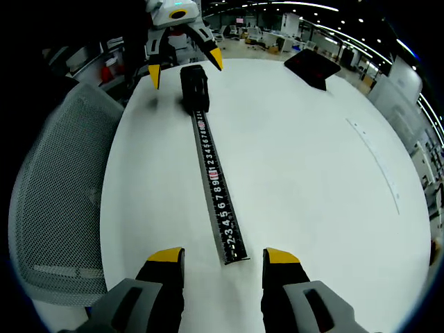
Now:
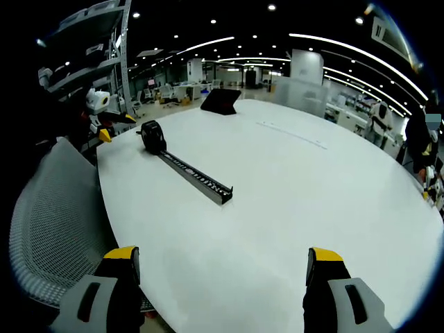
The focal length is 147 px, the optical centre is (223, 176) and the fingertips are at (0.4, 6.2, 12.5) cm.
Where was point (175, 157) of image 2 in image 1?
[208, 127]
